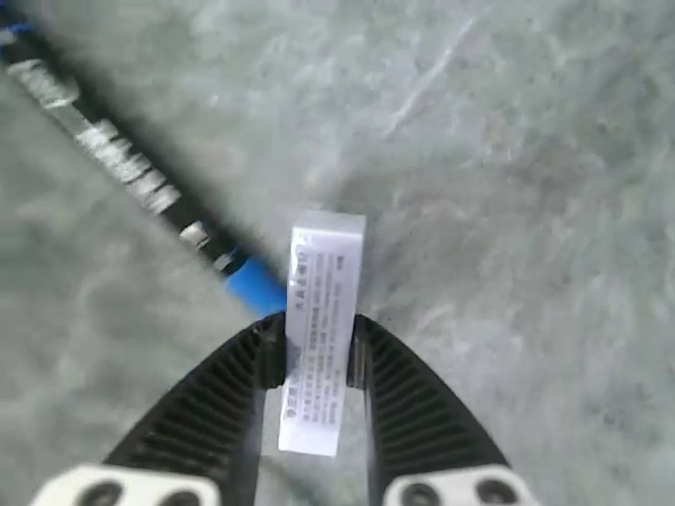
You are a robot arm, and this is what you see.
Q: Is it the case that the point at x=297, y=363 lies farther from the camera than the point at x=463, y=467? Reply YES or NO.
A: YES
Q: Of the point at x=311, y=59 and the point at x=178, y=246, which lies nearer to the camera?
A: the point at x=311, y=59
Q: Depth estimate for the point at x=494, y=92, please. Don't use digits.
A: eleven centimetres
Q: For the log: distance between the point at x=240, y=354 and the point at x=178, y=246? Don't use digits.
A: four centimetres
Q: Work out how far the point at x=89, y=141 is from the point at x=297, y=363. Don't use digits.
A: eight centimetres
